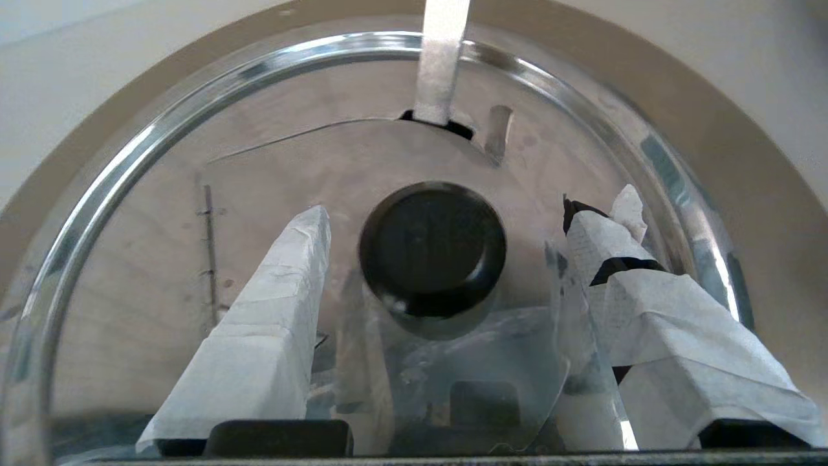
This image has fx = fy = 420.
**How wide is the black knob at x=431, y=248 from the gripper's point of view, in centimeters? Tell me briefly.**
The black knob at x=431, y=248 is approximately 4.2cm in width.

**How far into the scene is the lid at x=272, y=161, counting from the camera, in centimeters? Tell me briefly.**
The camera sees the lid at x=272, y=161 at a depth of 16.9cm.

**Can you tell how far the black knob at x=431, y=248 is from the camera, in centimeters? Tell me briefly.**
In this image, the depth of the black knob at x=431, y=248 is roughly 11.8cm.

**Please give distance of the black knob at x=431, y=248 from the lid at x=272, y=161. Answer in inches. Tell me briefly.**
Taking depth into account, the black knob at x=431, y=248 and the lid at x=272, y=161 are 3.4in apart.

